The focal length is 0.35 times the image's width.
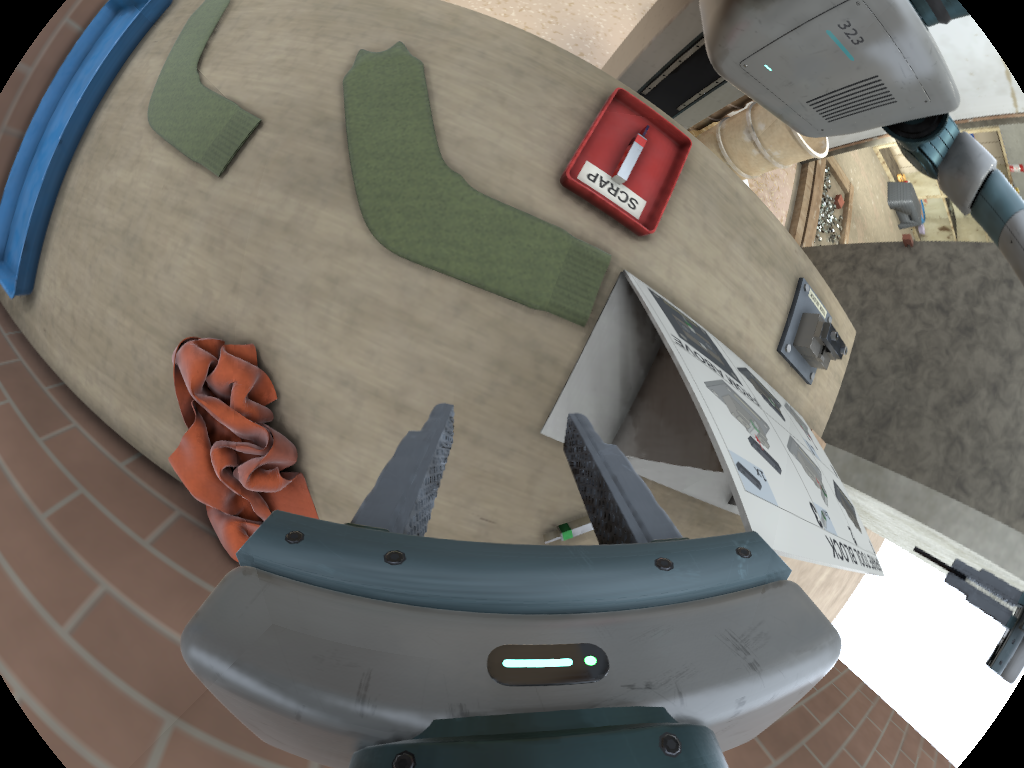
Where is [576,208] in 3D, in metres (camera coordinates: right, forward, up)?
(0.066, 0.328, 0.179)

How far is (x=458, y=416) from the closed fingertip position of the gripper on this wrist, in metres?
0.150

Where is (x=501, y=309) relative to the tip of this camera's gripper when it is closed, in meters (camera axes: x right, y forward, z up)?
(-0.009, 0.128, 0.097)

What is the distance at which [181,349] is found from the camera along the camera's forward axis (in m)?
0.234

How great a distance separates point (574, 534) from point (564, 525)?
0.016 meters

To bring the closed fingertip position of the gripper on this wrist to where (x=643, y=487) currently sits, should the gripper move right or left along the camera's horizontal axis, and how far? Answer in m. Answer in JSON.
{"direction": "right", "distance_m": 0.050}

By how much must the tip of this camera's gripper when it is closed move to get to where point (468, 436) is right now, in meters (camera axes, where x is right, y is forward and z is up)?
(-0.043, 0.147, -0.027)

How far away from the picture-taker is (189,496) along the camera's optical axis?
0.295m

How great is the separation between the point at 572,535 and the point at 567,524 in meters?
0.015

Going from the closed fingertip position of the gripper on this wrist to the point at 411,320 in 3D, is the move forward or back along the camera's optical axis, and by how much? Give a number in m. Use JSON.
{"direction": "forward", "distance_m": 0.114}

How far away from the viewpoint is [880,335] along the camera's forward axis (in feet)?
2.495

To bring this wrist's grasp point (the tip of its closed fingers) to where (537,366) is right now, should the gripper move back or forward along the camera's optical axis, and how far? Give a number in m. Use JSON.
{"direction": "forward", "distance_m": 0.146}

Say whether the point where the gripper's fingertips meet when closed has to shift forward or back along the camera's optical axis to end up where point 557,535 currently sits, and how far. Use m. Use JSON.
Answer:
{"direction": "forward", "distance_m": 0.178}

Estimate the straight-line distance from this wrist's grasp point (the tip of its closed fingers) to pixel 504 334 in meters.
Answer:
0.153

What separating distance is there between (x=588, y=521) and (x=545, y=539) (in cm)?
5.5

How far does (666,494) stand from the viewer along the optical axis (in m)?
0.420

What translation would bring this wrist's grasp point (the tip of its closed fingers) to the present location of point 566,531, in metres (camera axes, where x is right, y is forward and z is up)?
(0.064, 0.175, -0.144)

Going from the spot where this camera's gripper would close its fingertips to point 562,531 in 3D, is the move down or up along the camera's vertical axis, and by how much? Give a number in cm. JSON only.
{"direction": "down", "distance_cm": 14.5}

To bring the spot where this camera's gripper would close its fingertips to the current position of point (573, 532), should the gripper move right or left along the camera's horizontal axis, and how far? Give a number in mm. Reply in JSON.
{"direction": "right", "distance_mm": 73}

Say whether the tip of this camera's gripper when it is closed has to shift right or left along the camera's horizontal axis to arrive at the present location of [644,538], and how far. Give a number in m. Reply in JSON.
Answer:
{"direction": "right", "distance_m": 0.041}
